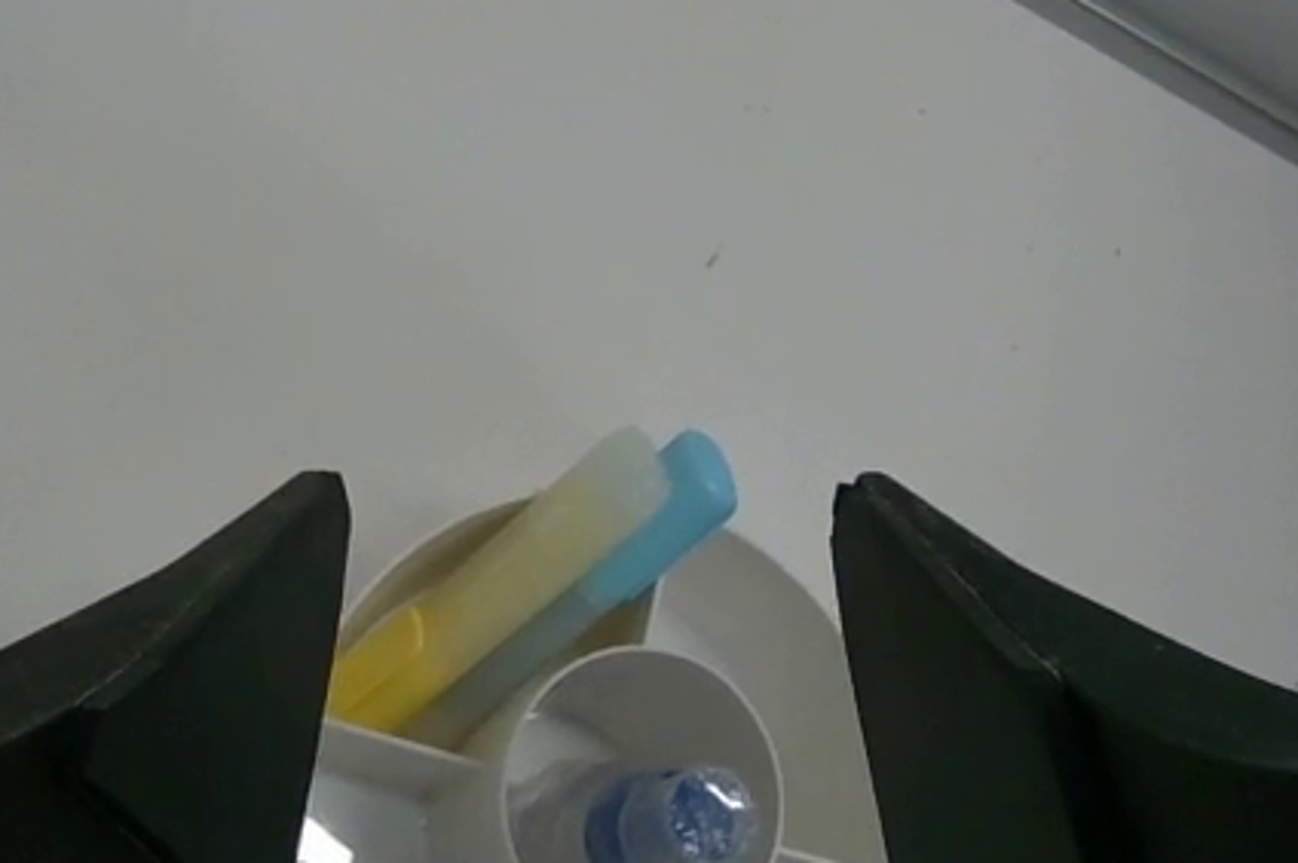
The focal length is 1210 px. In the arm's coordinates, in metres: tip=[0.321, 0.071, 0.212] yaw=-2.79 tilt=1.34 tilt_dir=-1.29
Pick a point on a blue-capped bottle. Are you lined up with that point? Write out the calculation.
Blue-capped bottle: pixel (662, 821)
Going straight down, the gripper lands at: (413, 714)
Offset right in the image ~ 0.036 m
Offset up in the image ~ -0.029 m
Image right, in the arm's axes = (cos(yaw), sin(yaw)) = (cos(-2.79), sin(-2.79)) = (-0.939, -0.344)
Image up, in the arm's axes = (-sin(yaw), cos(yaw)) = (0.344, -0.939)
Move = offset right * image right + offset up * image up = 0.036 * (-0.939, -0.344) + (-0.029) * (0.344, -0.939) = (-0.044, 0.015) m
Goal = tip + move = (0.321, 0.071) + (-0.044, 0.015) = (0.277, 0.086) m
Distance to move = sqrt((-0.044)**2 + 0.015**2) = 0.046 m
Lined up (within 0.02 m)? 0.046 >= 0.02, so no
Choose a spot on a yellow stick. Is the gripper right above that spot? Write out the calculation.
Yellow stick: pixel (482, 622)
Going straight down, the gripper lands at: (413, 714)
Offset right in the image ~ 0.014 m
Offset up in the image ~ 0.020 m
Image right, in the arm's axes = (cos(yaw), sin(yaw)) = (cos(-2.79), sin(-2.79)) = (-0.939, -0.344)
Image up, in the arm's axes = (-sin(yaw), cos(yaw)) = (0.344, -0.939)
Move = offset right * image right + offset up * image up = 0.014 * (-0.939, -0.344) + 0.020 * (0.344, -0.939) = (-0.006, -0.024) m
Goal = tip + move = (0.321, 0.071) + (-0.006, -0.024) = (0.315, 0.047) m
Distance to move = sqrt((-0.006)**2 + (-0.024)**2) = 0.025 m
Lined up (within 0.02 m)? 0.025 >= 0.02, so no
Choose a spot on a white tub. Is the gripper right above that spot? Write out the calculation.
White tub: pixel (797, 607)
Going straight down, the gripper lands at: (413, 714)
Offset right in the image ~ 0.094 m
Offset up in the image ~ 0.028 m
Image right, in the arm's axes = (cos(yaw), sin(yaw)) = (cos(-2.79), sin(-2.79)) = (-0.939, -0.344)
Image up, in the arm's axes = (-sin(yaw), cos(yaw)) = (0.344, -0.939)
Move = offset right * image right + offset up * image up = 0.094 * (-0.939, -0.344) + 0.028 * (0.344, -0.939) = (-0.079, -0.059) m
Goal = tip + move = (0.321, 0.071) + (-0.079, -0.059) = (0.242, 0.012) m
Distance to move = sqrt((-0.079)**2 + (-0.059)**2) = 0.099 m
Lined up (within 0.02 m)? 0.099 >= 0.02, so no
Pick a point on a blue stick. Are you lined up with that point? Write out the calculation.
Blue stick: pixel (684, 497)
Going straight down, the gripper lands at: (413, 714)
Offset right in the image ~ 0.053 m
Offset up in the image ~ 0.042 m
Image right, in the arm's axes = (cos(yaw), sin(yaw)) = (cos(-2.79), sin(-2.79)) = (-0.939, -0.344)
Image up, in the arm's axes = (-sin(yaw), cos(yaw)) = (0.344, -0.939)
Move = offset right * image right + offset up * image up = 0.053 * (-0.939, -0.344) + 0.042 * (0.344, -0.939) = (-0.035, -0.058) m
Goal = tip + move = (0.321, 0.071) + (-0.035, -0.058) = (0.286, 0.013) m
Distance to move = sqrt((-0.035)**2 + (-0.058)**2) = 0.068 m
Lined up (within 0.02 m)? 0.068 >= 0.02, so no
